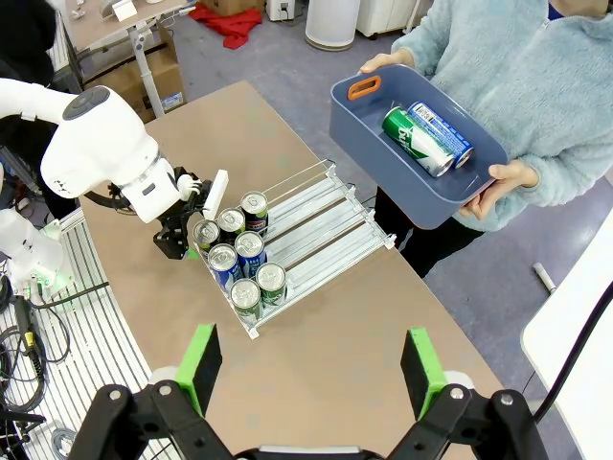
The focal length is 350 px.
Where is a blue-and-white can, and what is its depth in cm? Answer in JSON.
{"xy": [250, 243], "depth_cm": 60.3}
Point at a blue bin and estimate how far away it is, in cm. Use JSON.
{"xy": [426, 198], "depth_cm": 50.3}
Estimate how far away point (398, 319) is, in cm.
70.1
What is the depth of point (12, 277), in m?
0.709
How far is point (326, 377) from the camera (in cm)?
64.4
